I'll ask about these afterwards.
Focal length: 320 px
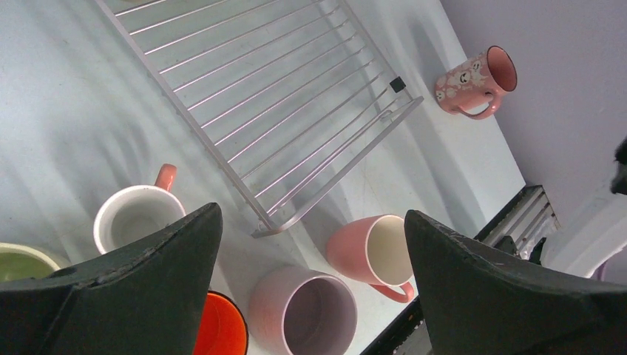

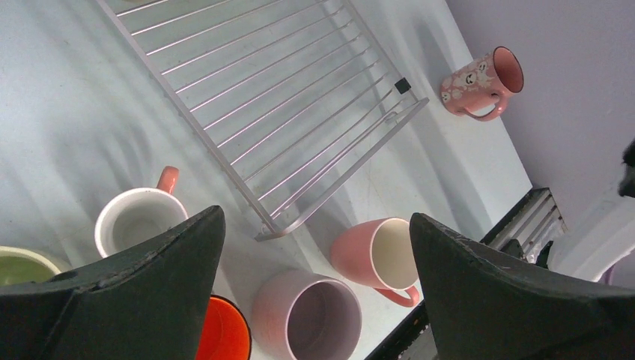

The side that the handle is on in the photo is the left.
